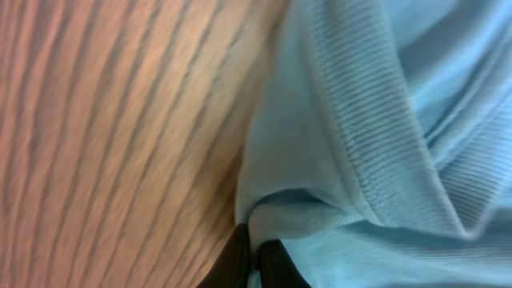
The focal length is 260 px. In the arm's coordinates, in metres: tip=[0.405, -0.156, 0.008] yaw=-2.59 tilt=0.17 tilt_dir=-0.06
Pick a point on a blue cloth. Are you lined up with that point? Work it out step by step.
Blue cloth: pixel (376, 182)
Where the gripper would land: (256, 223)
Error right in the image ~ 0.042 m
Error up in the image ~ 0.021 m
Image right, in the arm's axes = (cos(yaw), sin(yaw)) = (cos(-2.59), sin(-2.59)) = (-0.852, -0.524)
Image up, in the arm's axes = (-sin(yaw), cos(yaw)) = (0.524, -0.852)
Move = error right * image right + error up * image up = 0.042 * (-0.852, -0.524) + 0.021 * (0.524, -0.852) = (-0.025, -0.040) m
New position = tip + move = (0.405, -0.156) + (-0.025, -0.040) = (0.380, -0.196) m
Distance to move = sqrt((-0.025)**2 + (-0.040)**2) = 0.047 m
Lined up (within 0.02 m)? 0.047 >= 0.02, so no
